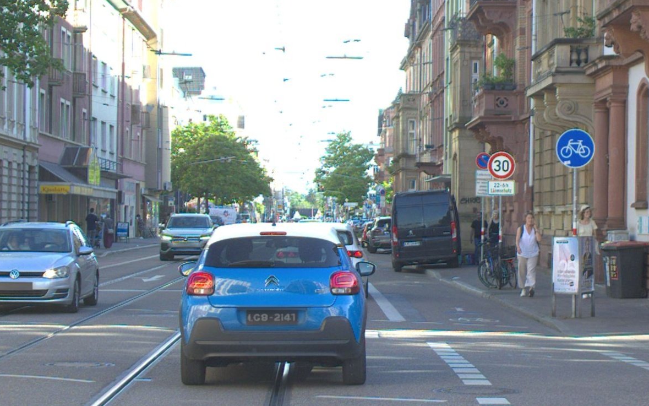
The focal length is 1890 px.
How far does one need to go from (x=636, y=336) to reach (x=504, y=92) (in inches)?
1323

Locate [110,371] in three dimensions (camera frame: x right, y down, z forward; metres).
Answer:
(-2.10, 1.64, 18.48)

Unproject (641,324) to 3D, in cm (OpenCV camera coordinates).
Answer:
(463, 176, 2755)

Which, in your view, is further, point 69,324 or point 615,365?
point 69,324

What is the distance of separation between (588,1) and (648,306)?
712 inches

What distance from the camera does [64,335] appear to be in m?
24.0

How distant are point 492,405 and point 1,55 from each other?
137ft

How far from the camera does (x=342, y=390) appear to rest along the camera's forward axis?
16.7m

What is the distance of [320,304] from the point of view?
53.7ft

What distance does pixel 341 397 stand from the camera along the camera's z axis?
16.1 meters

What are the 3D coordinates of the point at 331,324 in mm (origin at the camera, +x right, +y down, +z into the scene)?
(64, 1040, 16282)

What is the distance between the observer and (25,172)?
70.7 m

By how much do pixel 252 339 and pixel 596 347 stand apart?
330 inches

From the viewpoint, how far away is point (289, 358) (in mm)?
16280

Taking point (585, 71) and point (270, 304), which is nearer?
point (270, 304)

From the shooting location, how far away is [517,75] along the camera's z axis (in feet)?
194

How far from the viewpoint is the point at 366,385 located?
1662 cm

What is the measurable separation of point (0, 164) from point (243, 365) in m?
49.0

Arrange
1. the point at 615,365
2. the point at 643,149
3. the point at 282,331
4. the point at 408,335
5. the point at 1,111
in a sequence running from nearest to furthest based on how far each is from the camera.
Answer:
the point at 282,331, the point at 615,365, the point at 408,335, the point at 643,149, the point at 1,111

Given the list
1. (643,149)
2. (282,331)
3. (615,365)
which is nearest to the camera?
(282,331)

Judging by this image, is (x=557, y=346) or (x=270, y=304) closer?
(x=270, y=304)

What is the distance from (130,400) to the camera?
1574cm

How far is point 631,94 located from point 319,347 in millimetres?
23615
